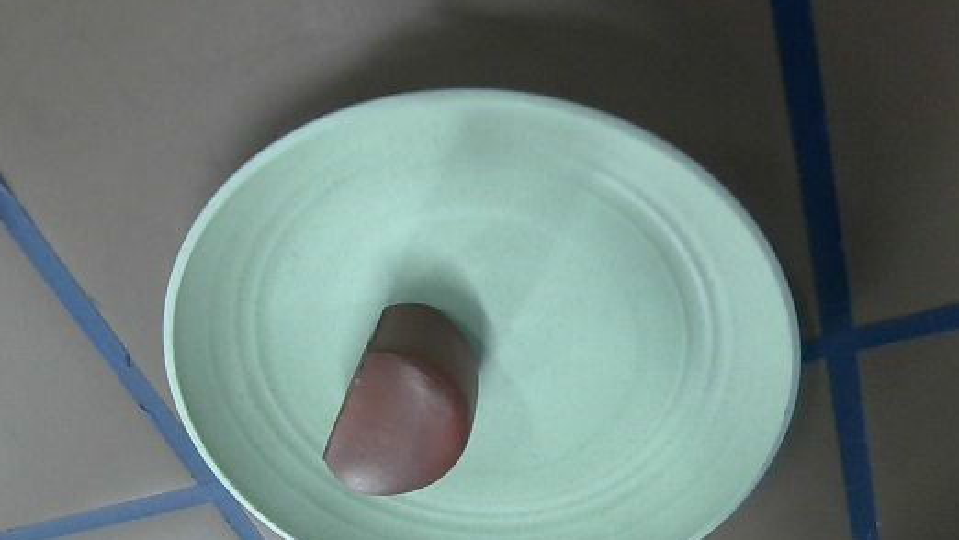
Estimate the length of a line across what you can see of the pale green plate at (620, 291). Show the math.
Physical size ≈ 19.1 cm
Edges: (166, 345), (798, 345)
Apparent size = 798 − 166 = 632 px
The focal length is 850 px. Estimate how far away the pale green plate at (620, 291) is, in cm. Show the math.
Distance = focal length × physical size ÷ apparent size = 850 × 19.1 ÷ 632 = 25.7 cm
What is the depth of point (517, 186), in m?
0.250
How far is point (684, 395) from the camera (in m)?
0.290
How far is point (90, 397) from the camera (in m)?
0.314
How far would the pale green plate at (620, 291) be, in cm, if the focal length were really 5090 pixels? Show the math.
Distance = focal length × physical size ÷ apparent size = 5090 × 19.1 ÷ 632 = 153.8 cm
